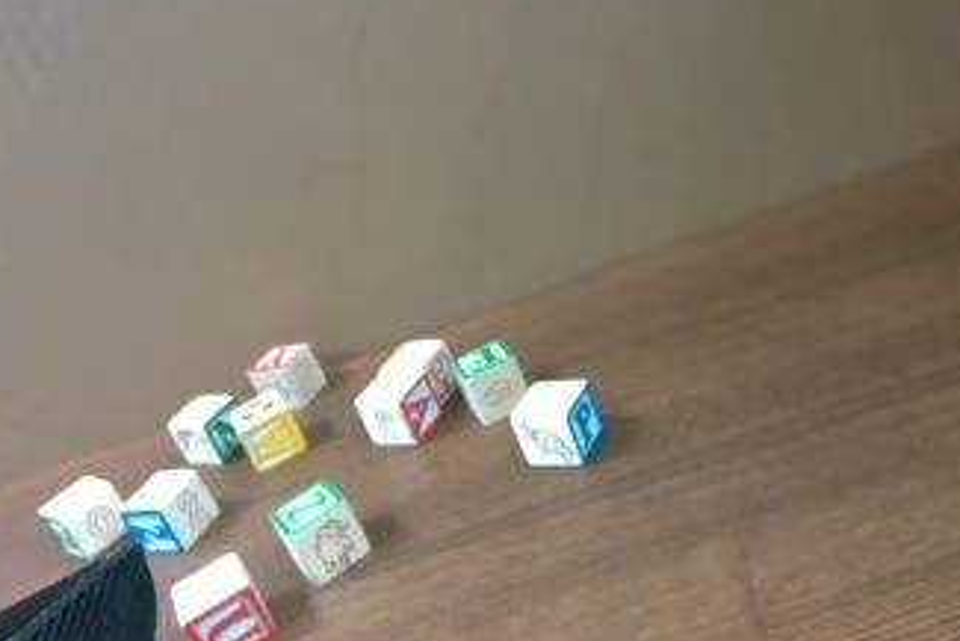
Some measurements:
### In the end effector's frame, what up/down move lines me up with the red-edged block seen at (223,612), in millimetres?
227 mm down

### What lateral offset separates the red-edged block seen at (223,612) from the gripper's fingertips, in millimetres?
165 mm to the left

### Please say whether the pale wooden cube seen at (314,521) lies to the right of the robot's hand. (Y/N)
N

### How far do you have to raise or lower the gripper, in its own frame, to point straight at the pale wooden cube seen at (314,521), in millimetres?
215 mm down

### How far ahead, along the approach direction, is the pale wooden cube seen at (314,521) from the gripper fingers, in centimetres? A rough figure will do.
27 cm

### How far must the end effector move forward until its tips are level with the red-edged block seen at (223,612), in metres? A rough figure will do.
0.23 m

